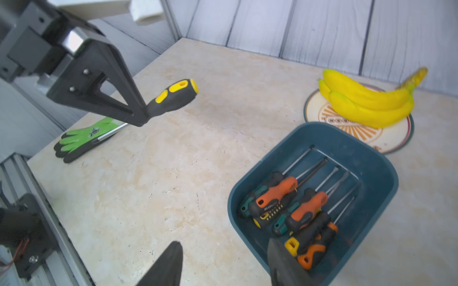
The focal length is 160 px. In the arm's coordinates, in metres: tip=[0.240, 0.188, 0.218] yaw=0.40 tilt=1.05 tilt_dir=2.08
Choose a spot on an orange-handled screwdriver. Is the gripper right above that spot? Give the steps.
Orange-handled screwdriver: at (301, 217)
Spot straight below the gripper: (248, 256)
Gap right in the image: about 0.083 m
Gap up in the image: about 0.045 m
Image right, in the arm's axes = (cos(yaw), sin(yaw)) = (cos(0.40), sin(0.40)) = (0.921, 0.389)
Image up, in the arm's axes = (-sin(yaw), cos(yaw)) = (-0.389, 0.921)
Move = gap right * image right + gap up * image up = 0.083 * (0.921, 0.389) + 0.045 * (-0.389, 0.921) = (0.059, 0.074) m
Target = tip + move = (0.240, 0.188) + (0.059, 0.074) = (0.299, 0.262) m
Distance to move = sqrt(0.059^2 + 0.074^2) = 0.095 m
Lined up (within 0.02 m)? 0.095 >= 0.02, so no
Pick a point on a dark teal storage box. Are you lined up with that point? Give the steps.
Dark teal storage box: at (350, 154)
Spot straight below the gripper: (248, 256)
Gap right in the image: about 0.194 m
Gap up in the image: about 0.146 m
Image right, in the arm's axes = (cos(yaw), sin(yaw)) = (cos(0.40), sin(0.40)) = (0.921, 0.389)
Image up, in the arm's axes = (-sin(yaw), cos(yaw)) = (-0.389, 0.921)
Move = gap right * image right + gap up * image up = 0.194 * (0.921, 0.389) + 0.146 * (-0.389, 0.921) = (0.122, 0.210) m
Target = tip + move = (0.240, 0.188) + (0.122, 0.210) = (0.362, 0.398) m
Distance to move = sqrt(0.122^2 + 0.210^2) = 0.243 m
Lined up (within 0.02 m)? 0.243 >= 0.02, so no
